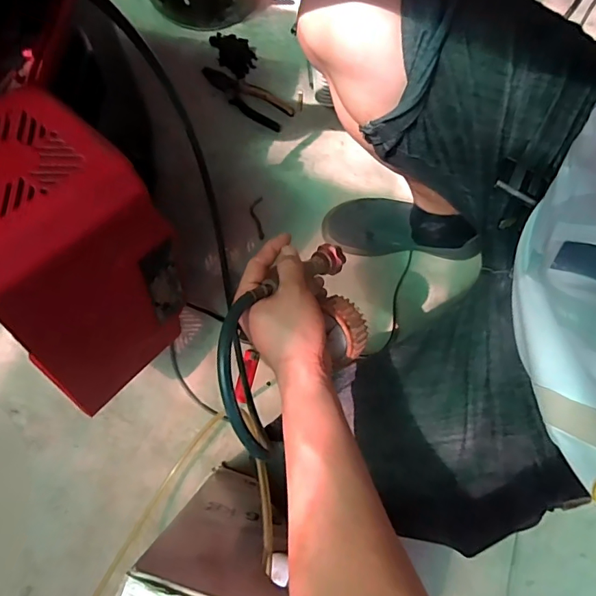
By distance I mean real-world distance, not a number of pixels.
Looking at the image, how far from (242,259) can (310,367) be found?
1.575 feet

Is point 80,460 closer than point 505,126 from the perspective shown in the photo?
No

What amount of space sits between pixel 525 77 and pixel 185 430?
651 millimetres

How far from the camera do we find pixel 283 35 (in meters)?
0.937

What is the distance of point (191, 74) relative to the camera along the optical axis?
2.835 ft

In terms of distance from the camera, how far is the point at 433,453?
0.458 meters

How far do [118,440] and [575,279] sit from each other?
687 millimetres

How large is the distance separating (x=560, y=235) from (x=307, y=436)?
224 mm

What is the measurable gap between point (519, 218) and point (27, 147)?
43.3cm

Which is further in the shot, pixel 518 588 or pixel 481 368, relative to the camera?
pixel 518 588

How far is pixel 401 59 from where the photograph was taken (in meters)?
0.388

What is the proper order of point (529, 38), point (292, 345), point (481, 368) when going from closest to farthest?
point (292, 345) → point (529, 38) → point (481, 368)

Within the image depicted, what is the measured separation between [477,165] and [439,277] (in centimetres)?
38.2

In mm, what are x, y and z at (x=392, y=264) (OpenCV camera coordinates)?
(168, -59, 817)

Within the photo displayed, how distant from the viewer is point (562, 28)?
418 millimetres

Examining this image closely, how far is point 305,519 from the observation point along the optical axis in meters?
0.311

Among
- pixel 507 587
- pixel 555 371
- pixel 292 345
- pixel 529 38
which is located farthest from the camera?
pixel 507 587

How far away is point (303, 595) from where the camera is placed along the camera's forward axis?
11.40 inches

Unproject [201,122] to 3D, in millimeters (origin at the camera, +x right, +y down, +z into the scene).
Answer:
(-178, -322, 848)

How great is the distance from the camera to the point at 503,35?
38.8cm

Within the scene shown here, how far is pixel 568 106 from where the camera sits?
0.409 m

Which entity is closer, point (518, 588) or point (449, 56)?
point (449, 56)

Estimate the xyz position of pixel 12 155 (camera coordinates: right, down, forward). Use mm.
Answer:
(-232, -116, 374)
